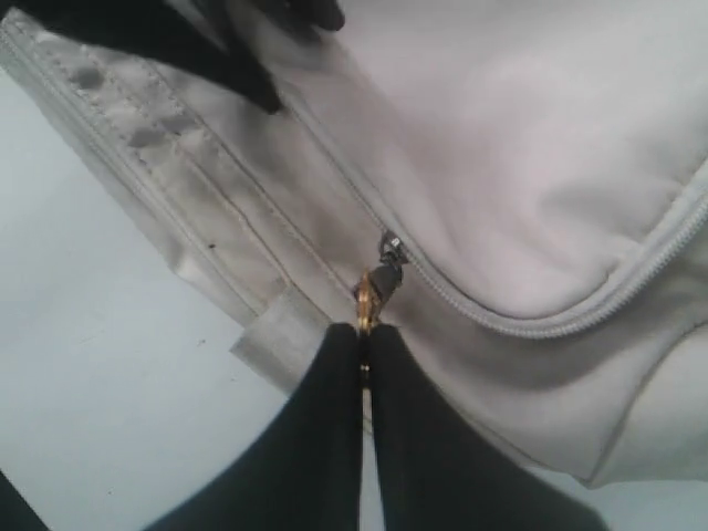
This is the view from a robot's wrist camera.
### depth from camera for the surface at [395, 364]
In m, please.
0.099m

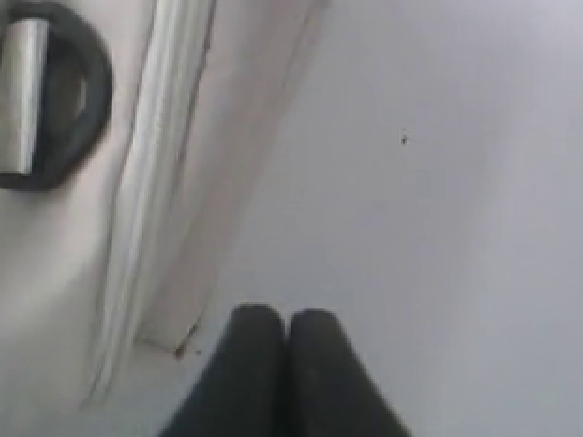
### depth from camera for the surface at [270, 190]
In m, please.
0.424m

